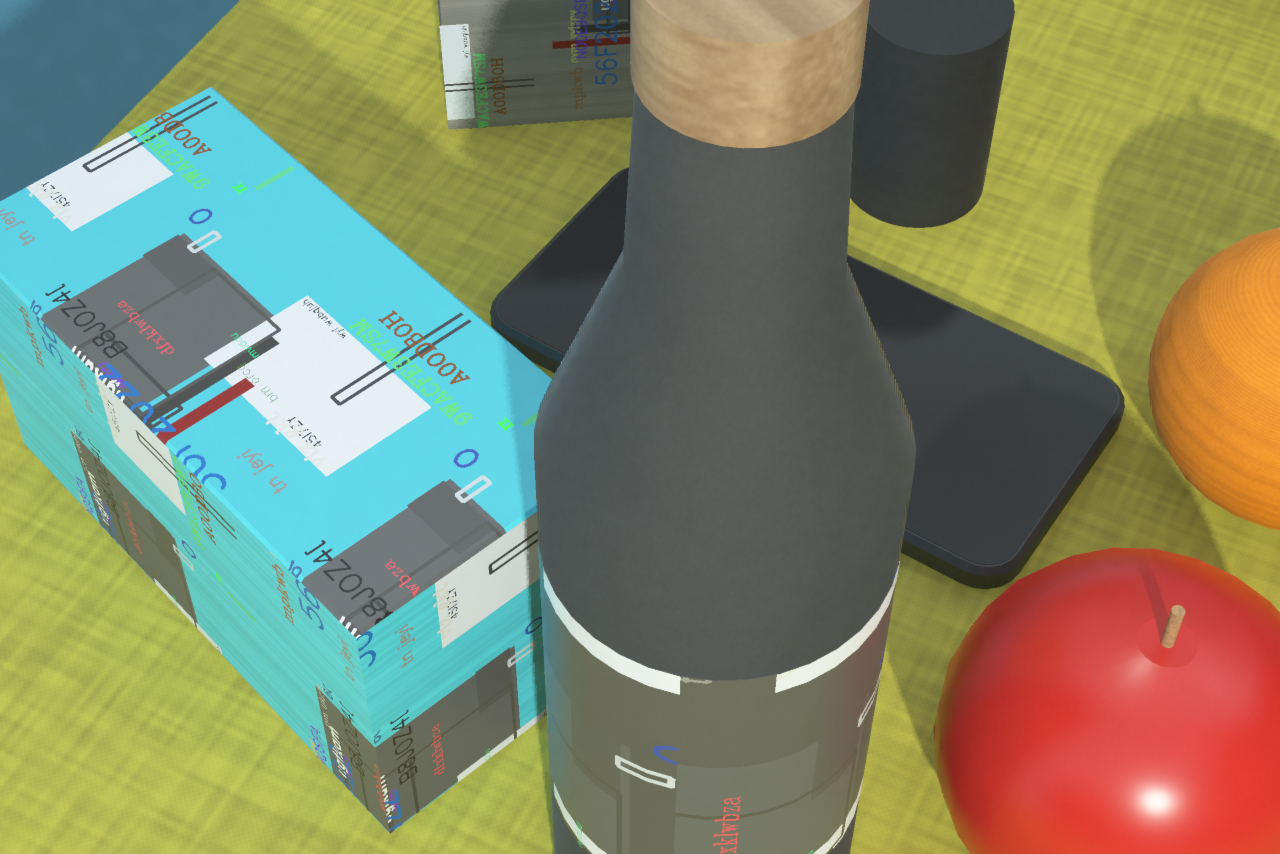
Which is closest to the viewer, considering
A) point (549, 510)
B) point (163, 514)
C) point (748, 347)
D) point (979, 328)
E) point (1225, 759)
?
point (748, 347)

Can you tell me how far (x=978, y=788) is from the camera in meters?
0.40

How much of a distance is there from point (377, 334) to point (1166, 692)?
0.17m

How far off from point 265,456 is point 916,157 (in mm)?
204

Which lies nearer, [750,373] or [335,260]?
[750,373]

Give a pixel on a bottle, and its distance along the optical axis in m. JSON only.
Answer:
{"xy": [723, 459], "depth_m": 0.305}

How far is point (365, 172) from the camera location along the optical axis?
1.877 feet

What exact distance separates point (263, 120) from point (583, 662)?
0.923ft

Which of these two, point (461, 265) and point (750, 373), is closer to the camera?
point (750, 373)

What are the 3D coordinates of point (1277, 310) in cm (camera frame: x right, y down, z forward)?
(13.6, -2.5, 45.8)

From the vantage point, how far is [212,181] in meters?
0.46

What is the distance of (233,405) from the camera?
423 mm

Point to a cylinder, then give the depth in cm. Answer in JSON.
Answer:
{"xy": [927, 107], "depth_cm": 52.8}

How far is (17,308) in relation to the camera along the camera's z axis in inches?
17.65

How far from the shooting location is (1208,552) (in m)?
0.49

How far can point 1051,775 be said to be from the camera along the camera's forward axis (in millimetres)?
389

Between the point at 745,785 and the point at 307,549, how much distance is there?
0.10 metres

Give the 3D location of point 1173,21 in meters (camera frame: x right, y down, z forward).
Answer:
(0.153, -0.116, 0.613)

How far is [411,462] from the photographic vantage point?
1.360 feet
